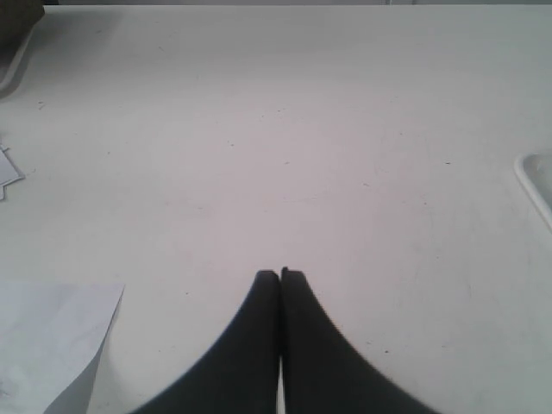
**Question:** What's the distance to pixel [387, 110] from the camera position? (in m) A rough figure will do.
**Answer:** 0.44

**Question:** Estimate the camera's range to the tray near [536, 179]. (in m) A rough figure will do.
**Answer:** 0.35

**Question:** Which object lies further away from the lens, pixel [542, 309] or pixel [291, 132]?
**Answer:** pixel [291, 132]

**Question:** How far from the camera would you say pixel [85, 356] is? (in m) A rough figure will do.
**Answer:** 0.25

